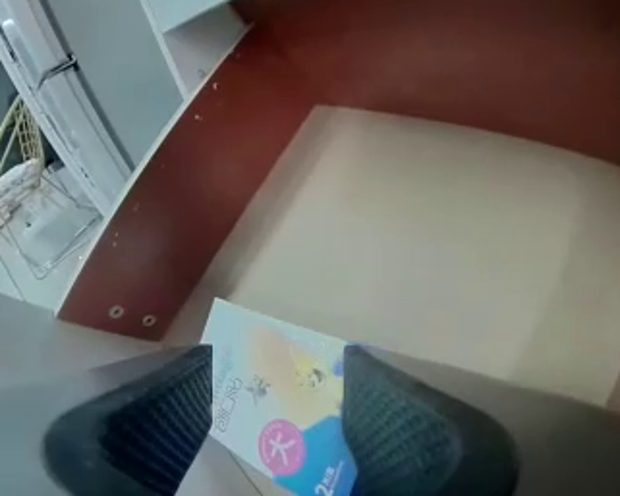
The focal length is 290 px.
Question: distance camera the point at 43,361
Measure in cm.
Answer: About 14.1 centimetres

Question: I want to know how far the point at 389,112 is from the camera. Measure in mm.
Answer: About 216 millimetres

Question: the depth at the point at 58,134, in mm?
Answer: About 701 millimetres

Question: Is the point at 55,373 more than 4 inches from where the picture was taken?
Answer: Yes

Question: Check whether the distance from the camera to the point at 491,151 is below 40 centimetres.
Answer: Yes

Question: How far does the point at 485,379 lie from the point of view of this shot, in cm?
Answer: About 14.8 centimetres

